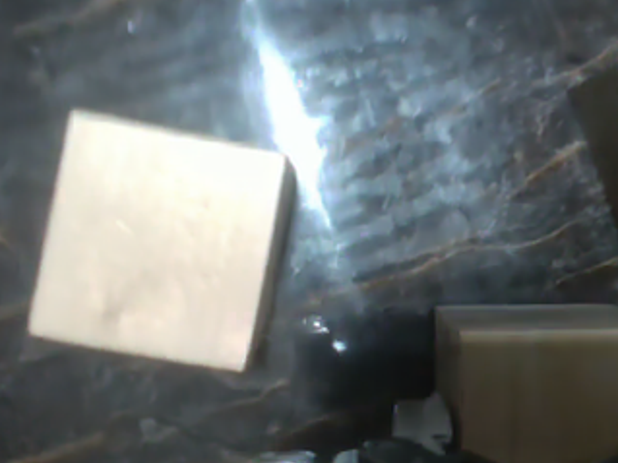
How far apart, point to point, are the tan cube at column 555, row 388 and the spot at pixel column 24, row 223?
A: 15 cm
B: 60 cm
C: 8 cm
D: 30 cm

A

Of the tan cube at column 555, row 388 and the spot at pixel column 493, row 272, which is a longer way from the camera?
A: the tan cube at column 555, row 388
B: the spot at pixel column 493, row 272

B

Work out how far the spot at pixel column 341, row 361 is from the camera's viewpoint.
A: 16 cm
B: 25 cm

B

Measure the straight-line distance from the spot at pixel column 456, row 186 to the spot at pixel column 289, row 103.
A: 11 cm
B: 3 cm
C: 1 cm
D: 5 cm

D

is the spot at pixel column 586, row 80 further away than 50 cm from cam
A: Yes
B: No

B

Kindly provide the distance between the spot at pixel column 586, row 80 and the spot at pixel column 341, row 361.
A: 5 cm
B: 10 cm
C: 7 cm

B

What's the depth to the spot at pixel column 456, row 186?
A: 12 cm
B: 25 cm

B

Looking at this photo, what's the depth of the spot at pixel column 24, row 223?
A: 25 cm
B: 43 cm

A

